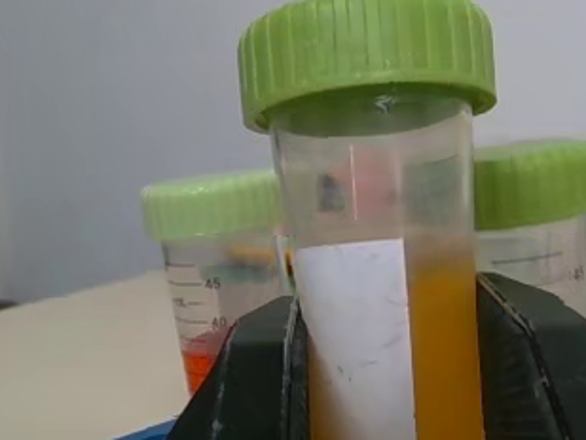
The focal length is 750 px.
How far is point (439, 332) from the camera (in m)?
0.087
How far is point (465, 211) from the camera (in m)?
0.092
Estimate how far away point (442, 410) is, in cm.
8.7
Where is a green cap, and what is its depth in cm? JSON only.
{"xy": [372, 36], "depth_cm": 8.4}
